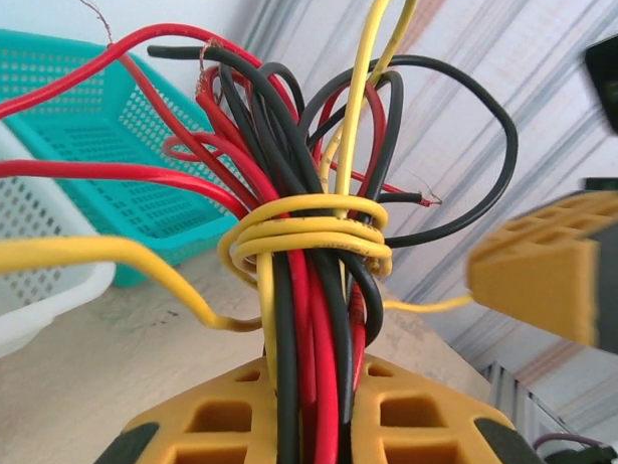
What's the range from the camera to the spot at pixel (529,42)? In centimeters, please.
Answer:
Around 56.9 cm.
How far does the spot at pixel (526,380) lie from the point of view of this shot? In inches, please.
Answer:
It's about 26.8 in away.
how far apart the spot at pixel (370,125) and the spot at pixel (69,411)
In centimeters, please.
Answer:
~60.3 cm
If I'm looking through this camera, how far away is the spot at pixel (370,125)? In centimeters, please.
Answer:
Maybe 70.8 cm.
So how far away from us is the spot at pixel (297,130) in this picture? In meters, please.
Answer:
Its depth is about 0.081 m.
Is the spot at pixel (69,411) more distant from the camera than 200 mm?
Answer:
yes
